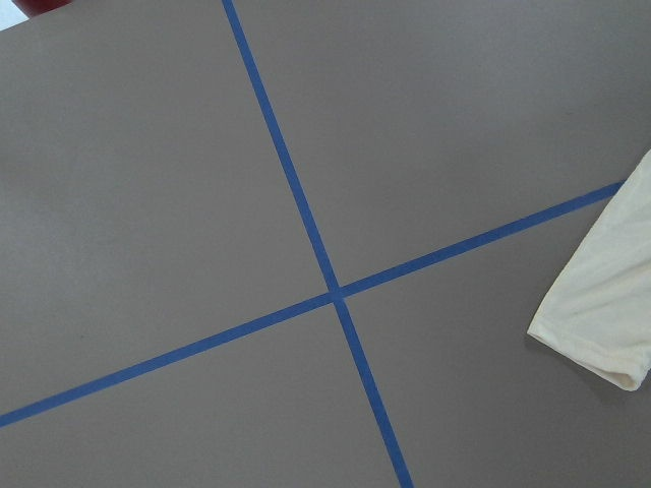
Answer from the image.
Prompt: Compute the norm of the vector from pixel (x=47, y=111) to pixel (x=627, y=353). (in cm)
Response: About 56.9 centimeters

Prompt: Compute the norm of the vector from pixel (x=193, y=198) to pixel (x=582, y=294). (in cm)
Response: About 34.8 centimeters

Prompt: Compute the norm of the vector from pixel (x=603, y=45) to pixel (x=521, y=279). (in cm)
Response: About 24.1 centimeters

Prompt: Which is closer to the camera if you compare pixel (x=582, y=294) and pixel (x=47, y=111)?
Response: Pixel (x=582, y=294)

